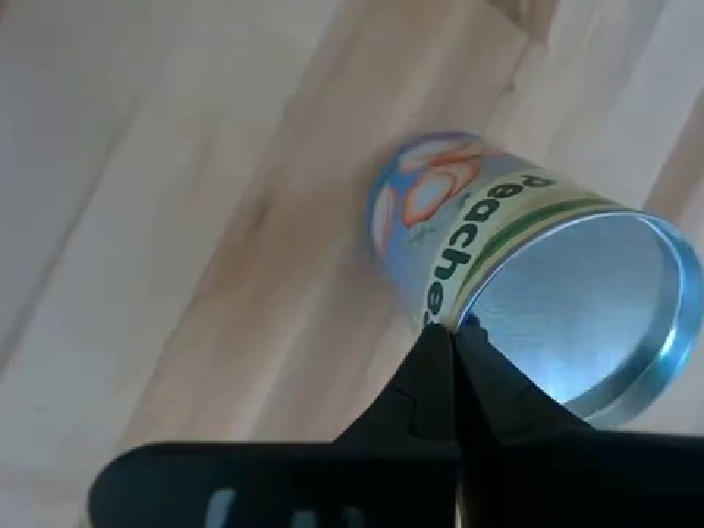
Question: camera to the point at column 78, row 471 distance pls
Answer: 7.4 inches

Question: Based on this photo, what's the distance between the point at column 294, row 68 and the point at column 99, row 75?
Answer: 2.6 inches

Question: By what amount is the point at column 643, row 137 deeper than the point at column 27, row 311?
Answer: 2.0 inches

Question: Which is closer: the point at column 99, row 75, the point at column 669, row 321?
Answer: the point at column 669, row 321

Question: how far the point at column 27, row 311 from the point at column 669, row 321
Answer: 8.2 inches

